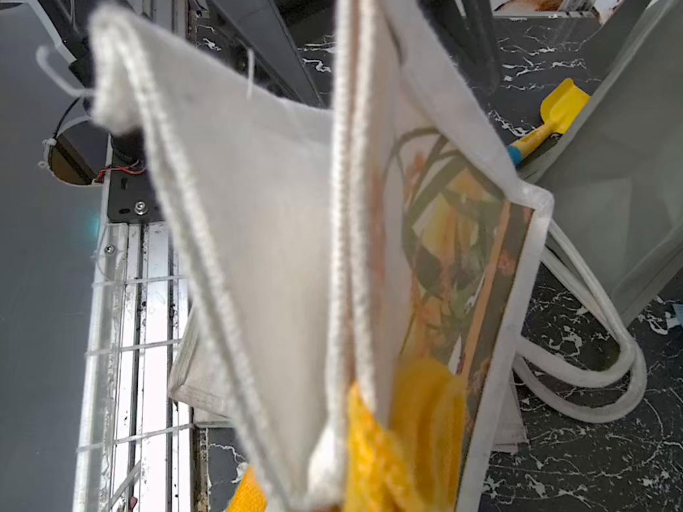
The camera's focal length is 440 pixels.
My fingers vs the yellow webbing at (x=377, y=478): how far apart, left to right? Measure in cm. Right: 0.2 centimetres.
